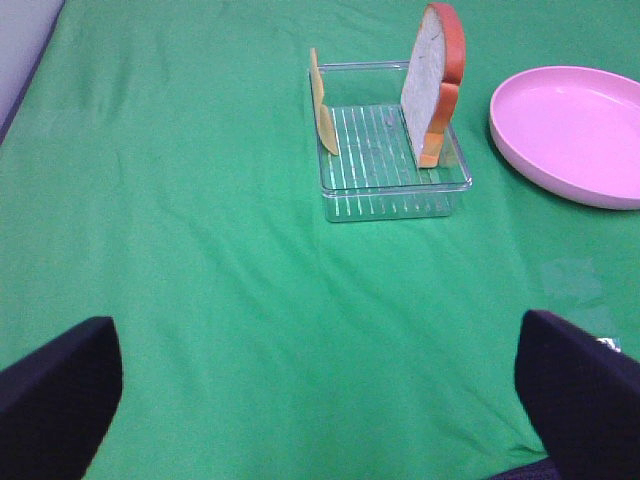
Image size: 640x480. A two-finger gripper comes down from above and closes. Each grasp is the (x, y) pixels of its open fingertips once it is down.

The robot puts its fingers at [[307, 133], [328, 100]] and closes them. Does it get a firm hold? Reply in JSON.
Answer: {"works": false, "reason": "slips"}

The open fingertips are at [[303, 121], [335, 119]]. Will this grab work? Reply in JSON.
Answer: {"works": true}

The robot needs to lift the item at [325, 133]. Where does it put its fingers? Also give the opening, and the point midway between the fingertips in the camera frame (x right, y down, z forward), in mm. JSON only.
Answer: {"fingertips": [[302, 110], [333, 108]], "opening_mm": 33, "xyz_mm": [0, -115, 519]}

